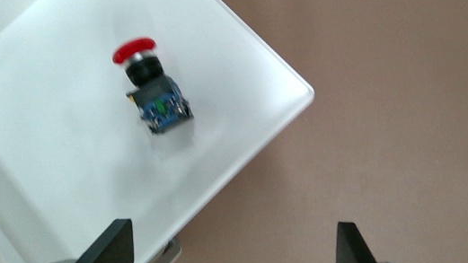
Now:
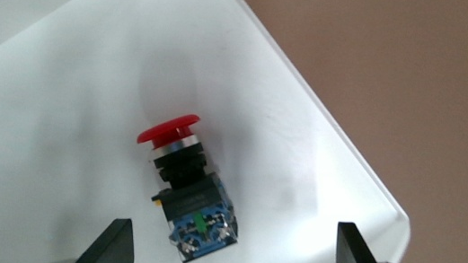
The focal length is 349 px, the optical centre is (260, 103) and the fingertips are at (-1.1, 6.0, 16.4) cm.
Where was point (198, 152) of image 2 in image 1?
[154, 60]
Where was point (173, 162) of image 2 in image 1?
[136, 69]
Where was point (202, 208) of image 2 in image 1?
[160, 96]
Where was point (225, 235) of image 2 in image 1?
[178, 112]
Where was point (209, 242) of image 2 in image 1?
[168, 118]
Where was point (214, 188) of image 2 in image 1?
[166, 81]
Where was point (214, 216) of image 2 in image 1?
[169, 100]
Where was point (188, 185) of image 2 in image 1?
[148, 82]
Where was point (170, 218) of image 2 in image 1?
[139, 106]
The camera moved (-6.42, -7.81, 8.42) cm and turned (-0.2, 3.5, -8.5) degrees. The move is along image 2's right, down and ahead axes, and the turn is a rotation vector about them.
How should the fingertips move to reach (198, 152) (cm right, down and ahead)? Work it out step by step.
Same point in image 1: (154, 60)
Lens distortion: small
Without the rotation = (154, 60) rotated by (0.2, -3.5, 8.5) degrees = (138, 41)
Parallax in y = 41 - 152 = -111 px
Pixels from centre = 41 - 103 = -62 px
Depth = (focal length × move down - pixels from centre × move ahead) / parallax = (349 × (-7.81) - (-62) × 8.42) / (-111) = (-2725.69 - (-522.04)) / (-111) = -2203.65 / (-111) = 19.9 cm
Right of the camera = (x - centre x) × depth / focal length = (198 - 260) × 19.9 / 349 = -3.5 cm
Down from the camera = (y - centre y) × depth / focal length = (152 - 103) × 19.9 / 349 = 2.8 cm
From the fingertips = (right, down, depth) - fingertips = (-3.5, 2.8, 19.9) - (-1.1, 6.0, 16.4) = (-2.4, -3.2, 3.5) cm
Between the fingers? no
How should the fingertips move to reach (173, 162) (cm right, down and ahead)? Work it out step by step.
Same point in image 1: (136, 69)
Lens distortion: small
Without the rotation = (136, 69) rotated by (0.2, -3.5, 8.5) degrees = (118, 47)
Parallax in y = 47 - 162 = -115 px
Pixels from centre = 47 - 103 = -56 px
Depth = (focal length × move down - pixels from centre × move ahead) / parallax = (349 × (-7.81) - (-56) × 8.42) / (-115) = (-2725.69 - (-471.52)) / (-115) = -2254.17 / (-115) = 19.6 cm
Right of the camera = (x - centre x) × depth / focal length = (173 - 260) × 19.6 / 349 = -4.9 cm
Down from the camera = (y - centre y) × depth / focal length = (162 - 103) × 19.6 / 349 = 3.3 cm
From the fingertips = (right, down, depth) - fingertips = (-4.9, 3.3, 19.6) - (-1.1, 6.0, 16.4) = (-3.8, -2.7, 3.2) cm
Between the fingers? no
